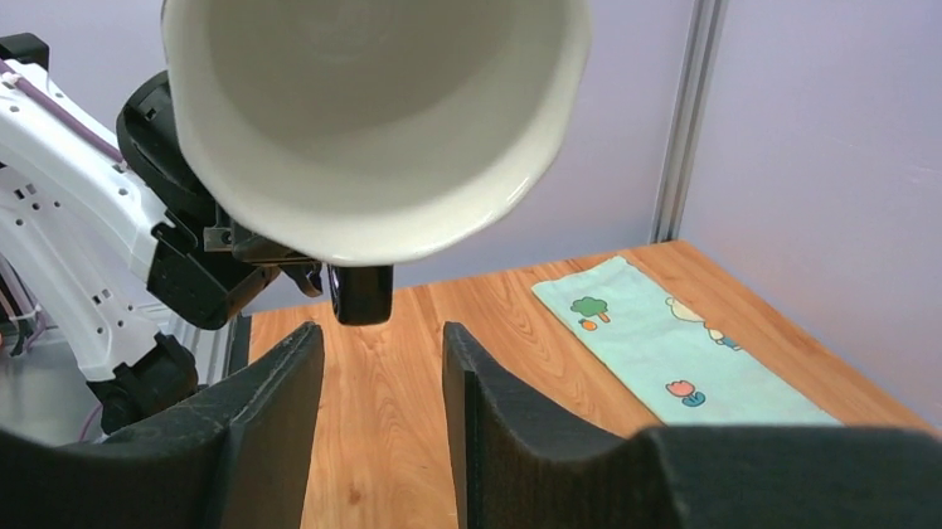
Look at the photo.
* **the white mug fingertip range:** 67mm
